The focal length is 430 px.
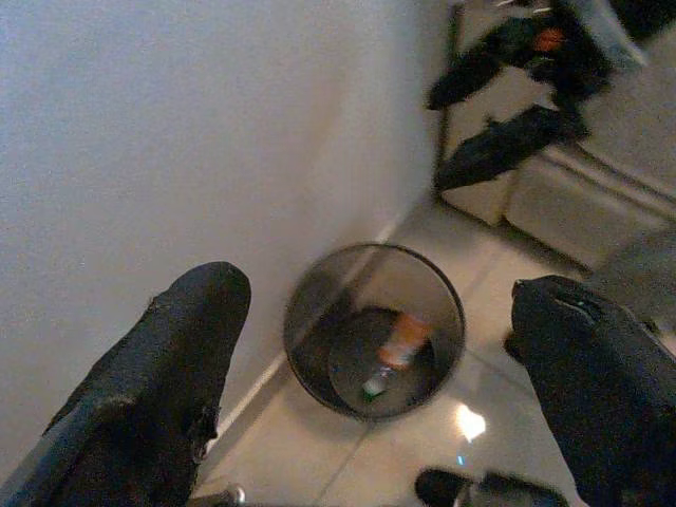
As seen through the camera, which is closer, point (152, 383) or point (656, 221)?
point (152, 383)

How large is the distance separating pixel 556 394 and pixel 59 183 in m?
0.329

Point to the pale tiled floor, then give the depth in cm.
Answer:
(316, 465), 79.3 cm

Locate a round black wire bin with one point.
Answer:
(307, 318)

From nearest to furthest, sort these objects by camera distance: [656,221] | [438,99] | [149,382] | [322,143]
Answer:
[149,382] → [438,99] → [322,143] → [656,221]

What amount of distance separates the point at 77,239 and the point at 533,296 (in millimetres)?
344

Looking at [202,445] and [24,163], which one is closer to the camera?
[202,445]

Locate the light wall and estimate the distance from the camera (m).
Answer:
[190, 126], 0.359 m

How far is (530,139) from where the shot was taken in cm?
25.3

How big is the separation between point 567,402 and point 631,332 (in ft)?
0.058

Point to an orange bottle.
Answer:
(402, 337)

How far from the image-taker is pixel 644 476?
0.202 ft

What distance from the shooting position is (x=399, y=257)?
2.471 feet

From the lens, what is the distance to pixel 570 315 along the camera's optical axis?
0.079 metres

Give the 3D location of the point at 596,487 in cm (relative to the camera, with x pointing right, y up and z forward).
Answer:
(4.2, -3.8, 7.1)

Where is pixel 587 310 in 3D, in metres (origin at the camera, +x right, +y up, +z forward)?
(0.045, -0.010, 0.078)

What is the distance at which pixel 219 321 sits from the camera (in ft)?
0.278

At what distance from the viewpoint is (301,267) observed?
65.7 centimetres

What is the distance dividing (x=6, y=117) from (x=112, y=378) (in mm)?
270

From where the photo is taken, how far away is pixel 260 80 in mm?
395

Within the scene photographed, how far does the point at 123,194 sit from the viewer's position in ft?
1.127
